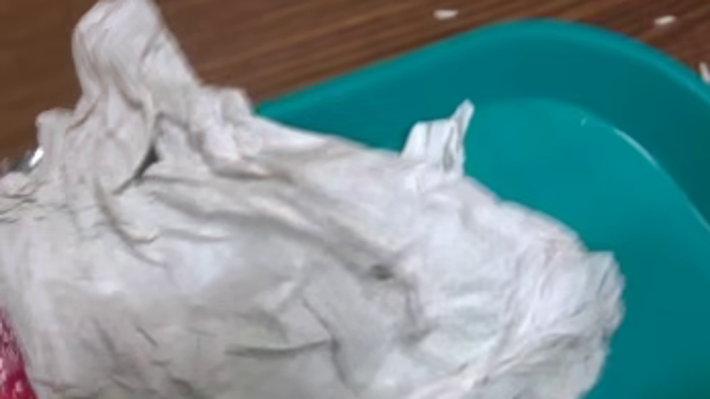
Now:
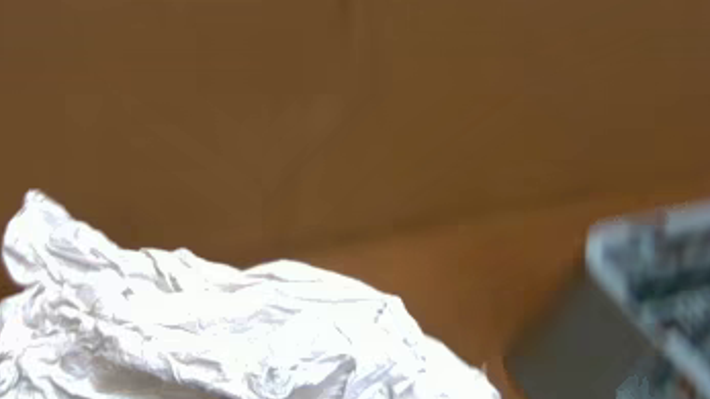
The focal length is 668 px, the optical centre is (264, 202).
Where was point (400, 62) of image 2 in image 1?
out of view
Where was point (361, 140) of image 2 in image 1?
out of view
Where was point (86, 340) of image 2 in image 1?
moved
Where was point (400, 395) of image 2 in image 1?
moved
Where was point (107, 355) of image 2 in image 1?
moved
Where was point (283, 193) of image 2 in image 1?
out of view
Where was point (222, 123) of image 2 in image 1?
out of view
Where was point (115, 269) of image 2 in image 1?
moved
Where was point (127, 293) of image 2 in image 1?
moved
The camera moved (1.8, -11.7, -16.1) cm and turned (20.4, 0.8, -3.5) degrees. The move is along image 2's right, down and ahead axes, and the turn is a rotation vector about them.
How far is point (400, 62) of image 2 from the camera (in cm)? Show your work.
Same point in image 1: out of view, so can't triangulate
Depth by eye ≈ 39.3 cm
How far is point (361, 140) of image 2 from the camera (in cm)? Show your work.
Same point in image 1: out of view, so can't triangulate
Depth by eye ≈ 42.5 cm
